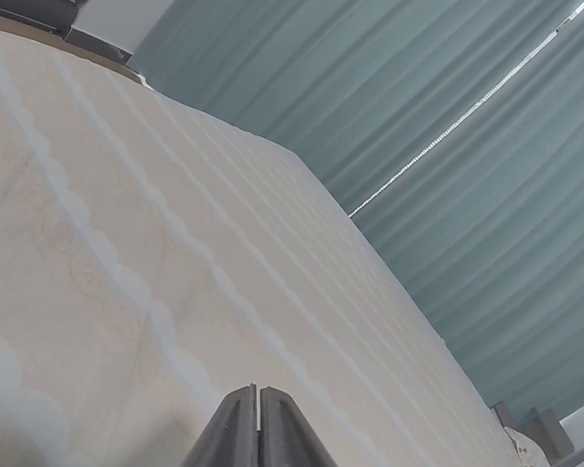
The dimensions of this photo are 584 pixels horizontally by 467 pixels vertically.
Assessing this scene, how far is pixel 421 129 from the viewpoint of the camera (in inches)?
50.40

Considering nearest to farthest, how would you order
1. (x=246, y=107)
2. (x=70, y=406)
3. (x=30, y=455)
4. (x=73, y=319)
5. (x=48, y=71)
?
(x=30, y=455), (x=70, y=406), (x=73, y=319), (x=48, y=71), (x=246, y=107)

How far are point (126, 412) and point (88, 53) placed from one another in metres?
1.96

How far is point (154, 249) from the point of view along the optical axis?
0.18 m

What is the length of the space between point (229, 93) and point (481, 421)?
174.6 centimetres

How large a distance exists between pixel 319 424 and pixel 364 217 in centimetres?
127.9

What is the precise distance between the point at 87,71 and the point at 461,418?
33.15 inches

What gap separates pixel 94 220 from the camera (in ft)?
0.49

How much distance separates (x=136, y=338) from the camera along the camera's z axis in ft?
0.41

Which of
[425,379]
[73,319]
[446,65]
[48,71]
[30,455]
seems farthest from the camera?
[446,65]

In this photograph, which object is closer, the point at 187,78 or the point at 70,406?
the point at 70,406

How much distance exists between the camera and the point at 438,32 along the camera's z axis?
118.3 cm

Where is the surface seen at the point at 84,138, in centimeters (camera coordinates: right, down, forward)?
(-15.4, -7.3, 18.8)

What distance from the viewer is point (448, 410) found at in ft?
1.58

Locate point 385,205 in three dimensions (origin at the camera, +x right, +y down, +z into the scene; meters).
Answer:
(0.436, -0.130, 1.371)

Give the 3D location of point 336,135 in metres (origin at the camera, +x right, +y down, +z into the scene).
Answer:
(0.214, -0.465, 1.394)

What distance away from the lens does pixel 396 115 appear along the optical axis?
4.267 ft

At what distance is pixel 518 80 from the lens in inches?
43.58

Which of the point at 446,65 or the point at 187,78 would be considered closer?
the point at 446,65

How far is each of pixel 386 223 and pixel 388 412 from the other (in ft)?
3.85

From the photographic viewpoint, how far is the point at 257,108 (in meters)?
1.48

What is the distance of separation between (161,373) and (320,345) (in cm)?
17.1

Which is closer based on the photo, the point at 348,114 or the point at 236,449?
the point at 236,449
